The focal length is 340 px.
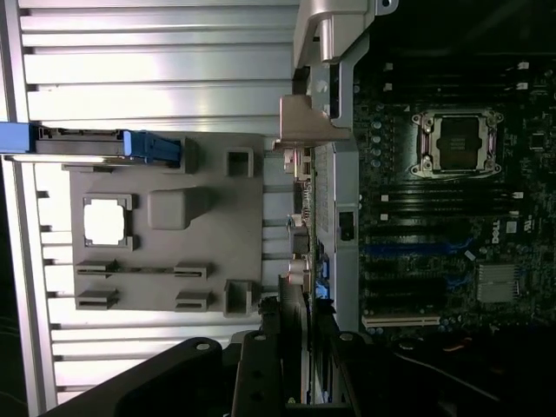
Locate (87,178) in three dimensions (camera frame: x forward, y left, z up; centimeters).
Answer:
(38.4, 21.4, 3.9)

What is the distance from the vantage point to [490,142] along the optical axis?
0.372 metres

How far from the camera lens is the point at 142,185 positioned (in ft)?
1.270

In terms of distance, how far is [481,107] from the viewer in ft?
1.209

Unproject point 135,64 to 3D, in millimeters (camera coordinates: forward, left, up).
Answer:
(381, 159, 166)

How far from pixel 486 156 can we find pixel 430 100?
88mm

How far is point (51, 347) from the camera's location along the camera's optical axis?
41.6cm

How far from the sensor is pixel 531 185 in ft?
1.252

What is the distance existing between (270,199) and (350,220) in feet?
0.581

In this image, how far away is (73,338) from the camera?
41.5 centimetres

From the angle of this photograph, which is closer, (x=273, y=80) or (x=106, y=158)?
(x=106, y=158)

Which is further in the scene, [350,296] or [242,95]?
[242,95]

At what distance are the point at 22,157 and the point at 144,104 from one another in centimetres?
17.0

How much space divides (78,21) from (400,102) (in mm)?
365

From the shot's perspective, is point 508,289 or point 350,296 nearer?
point 350,296

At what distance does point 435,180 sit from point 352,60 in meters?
0.200

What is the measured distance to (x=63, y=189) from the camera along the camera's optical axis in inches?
15.56

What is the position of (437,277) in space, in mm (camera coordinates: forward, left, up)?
(390, -184, -74)

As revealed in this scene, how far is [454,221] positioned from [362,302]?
0.138 metres

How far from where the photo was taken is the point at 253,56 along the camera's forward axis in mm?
380

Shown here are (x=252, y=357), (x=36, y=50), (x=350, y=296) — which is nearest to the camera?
(x=252, y=357)

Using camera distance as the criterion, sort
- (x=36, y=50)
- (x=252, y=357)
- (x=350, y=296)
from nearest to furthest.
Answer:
(x=252, y=357)
(x=350, y=296)
(x=36, y=50)

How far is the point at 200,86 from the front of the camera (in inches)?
15.11
